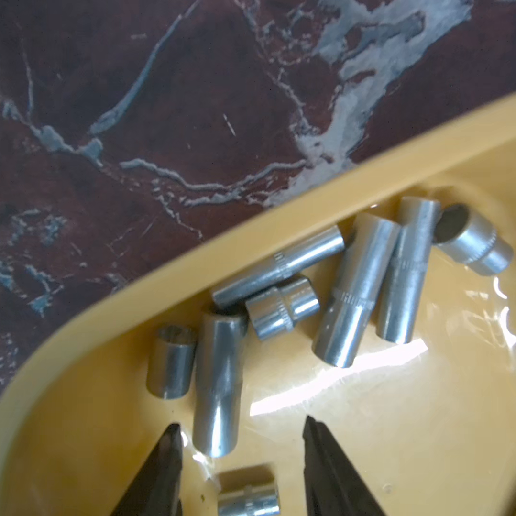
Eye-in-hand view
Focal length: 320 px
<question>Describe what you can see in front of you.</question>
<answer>A yellowish container with a rounded rim holds several silver cylindrical pieces that look like sockets, some long and some short. Beyond the rim is a dark reddish-brown surface with pale, marble-like veins. Two dark gripper fingers reach in from the bottom edge.</answer>
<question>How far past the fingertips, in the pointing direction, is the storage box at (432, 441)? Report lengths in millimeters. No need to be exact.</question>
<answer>21 mm</answer>
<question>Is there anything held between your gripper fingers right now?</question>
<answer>No, the gripper fingers are open and don't appear to be holding anything.</answer>
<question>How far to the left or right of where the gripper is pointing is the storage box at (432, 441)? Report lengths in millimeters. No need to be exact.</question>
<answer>75 mm right</answer>
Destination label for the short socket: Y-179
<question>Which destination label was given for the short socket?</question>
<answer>Y-179</answer>
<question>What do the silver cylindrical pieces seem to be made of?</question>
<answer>They seem to be made of shiny metal.</answer>
